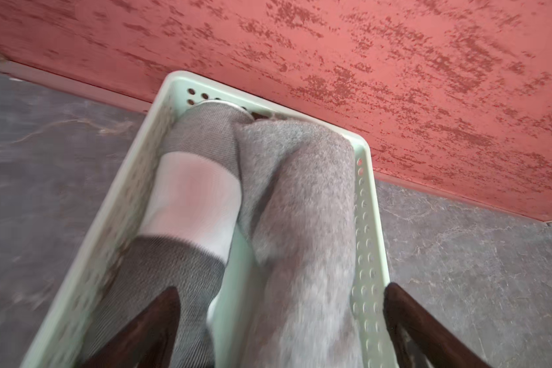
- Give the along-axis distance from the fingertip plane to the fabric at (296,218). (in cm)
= 9.5
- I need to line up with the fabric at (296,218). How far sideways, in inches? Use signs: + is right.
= 0.5
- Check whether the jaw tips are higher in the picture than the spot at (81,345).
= yes
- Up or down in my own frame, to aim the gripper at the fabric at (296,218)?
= down
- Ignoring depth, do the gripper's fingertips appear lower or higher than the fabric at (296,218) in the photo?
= lower
